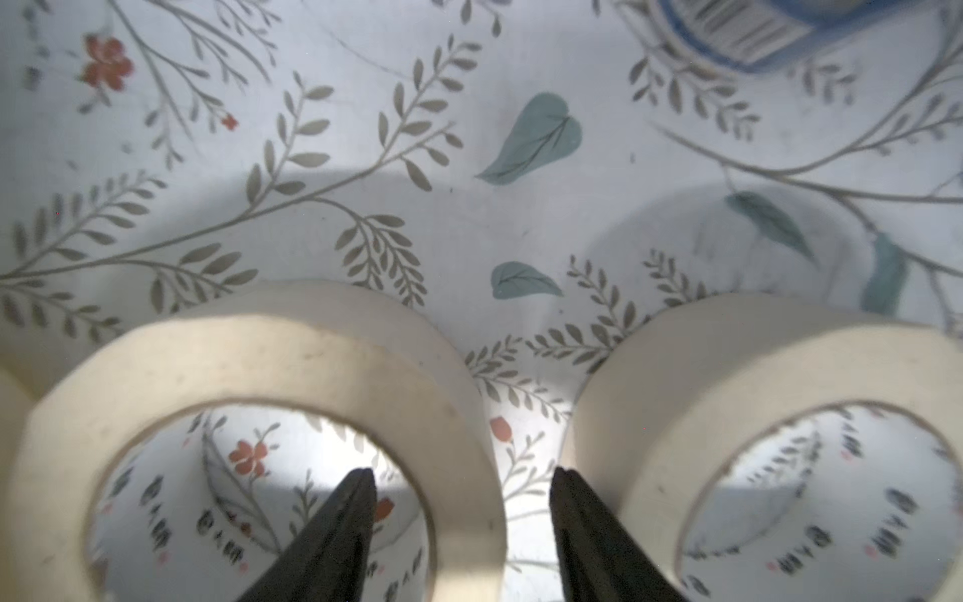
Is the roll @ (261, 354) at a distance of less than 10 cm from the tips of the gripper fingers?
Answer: Yes
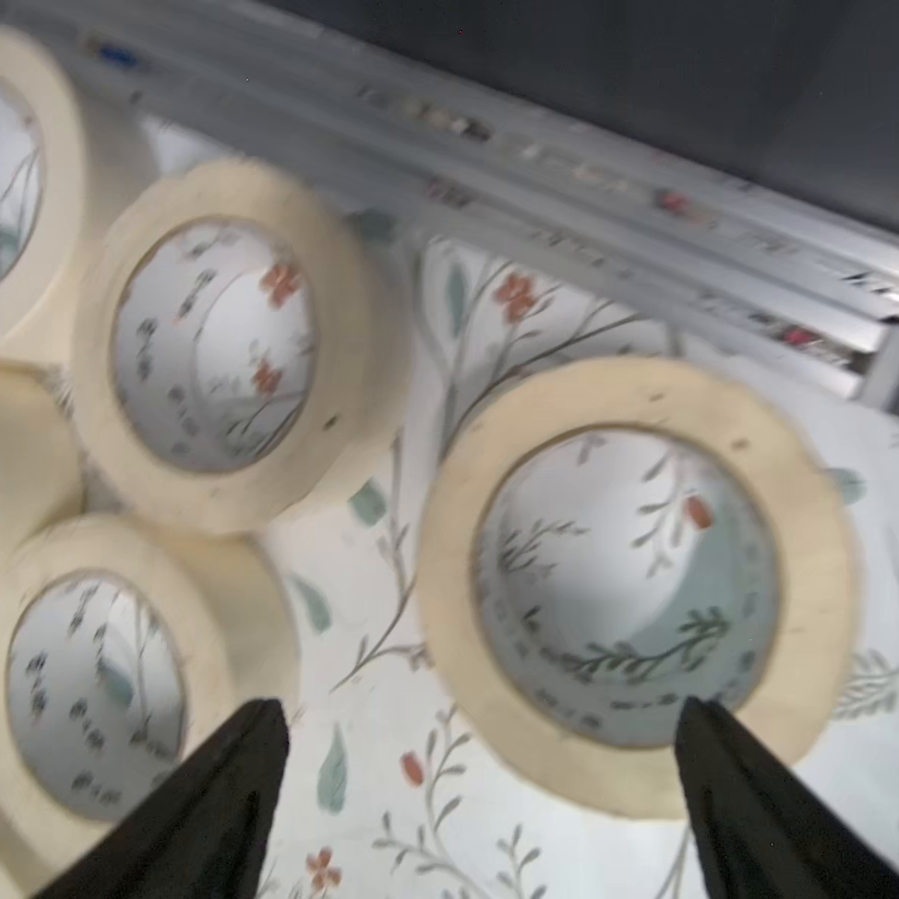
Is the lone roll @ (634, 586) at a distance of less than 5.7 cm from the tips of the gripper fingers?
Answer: No
